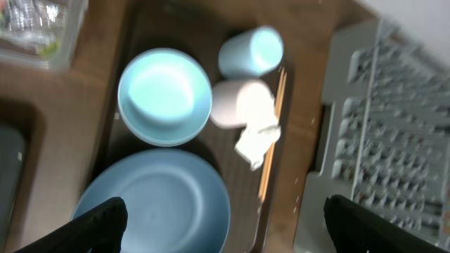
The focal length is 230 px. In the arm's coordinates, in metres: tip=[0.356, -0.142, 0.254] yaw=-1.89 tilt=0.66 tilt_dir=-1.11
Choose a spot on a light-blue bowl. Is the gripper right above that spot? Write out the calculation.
Light-blue bowl: pixel (164, 95)
Going straight down, the gripper lands at: (141, 151)
Offset right in the image: about 0.038 m
Offset up in the image: about 0.077 m
Image right, in the arm's axes = (cos(yaw), sin(yaw)) = (cos(-1.89), sin(-1.89)) = (-0.314, -0.949)
Image up, in the arm's axes = (-sin(yaw), cos(yaw)) = (0.949, -0.314)
Move = offset right * image right + offset up * image up = 0.038 * (-0.314, -0.949) + 0.077 * (0.949, -0.314) = (0.061, -0.060) m
Target = tip + move = (0.356, -0.142) + (0.061, -0.060) = (0.417, -0.202) m
Distance to move = sqrt(0.061^2 + (-0.060)^2) = 0.086 m
Lined up (within 0.02 m)? 0.086 >= 0.02, so no
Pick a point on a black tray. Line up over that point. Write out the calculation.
Black tray: pixel (166, 24)
Going straight down, the gripper lands at: (141, 151)
Offset right in the image: about 0.039 m
Offset up in the image: about 0.182 m
Image right, in the arm's axes = (cos(yaw), sin(yaw)) = (cos(-1.89), sin(-1.89)) = (-0.314, -0.949)
Image up, in the arm's axes = (-sin(yaw), cos(yaw)) = (0.949, -0.314)
Move = offset right * image right + offset up * image up = 0.039 * (-0.314, -0.949) + 0.182 * (0.949, -0.314) = (0.160, -0.094) m
Target = tip + move = (0.356, -0.142) + (0.160, -0.094) = (0.516, -0.236) m
Distance to move = sqrt(0.160^2 + (-0.094)^2) = 0.186 m
Lined up to begin with (within 0.02 m)? 0.186 >= 0.02, so no
